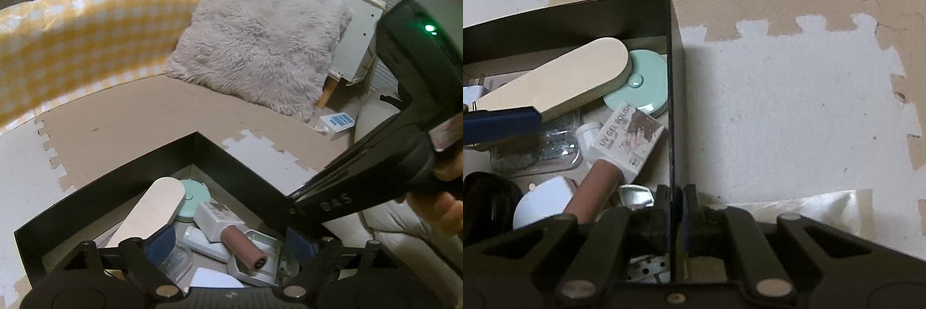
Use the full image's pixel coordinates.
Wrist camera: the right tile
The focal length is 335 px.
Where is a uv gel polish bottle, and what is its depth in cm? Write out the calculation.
Pixel: (622, 149)
Edge pixels: (589, 152), (634, 179)
Span in pixels = √((634 - 589)² + (179 - 152)²) = 52 px
Actual span ≈ 3.0 cm
Distance = focal length × actual span / span in pixels = 335 × 3.0 / 52 = 19.3 cm
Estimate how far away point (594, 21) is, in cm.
20.5
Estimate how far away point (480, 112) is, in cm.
16.2
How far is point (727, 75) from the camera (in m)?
0.231
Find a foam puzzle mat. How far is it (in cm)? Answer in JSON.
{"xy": [784, 112], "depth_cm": 21.6}
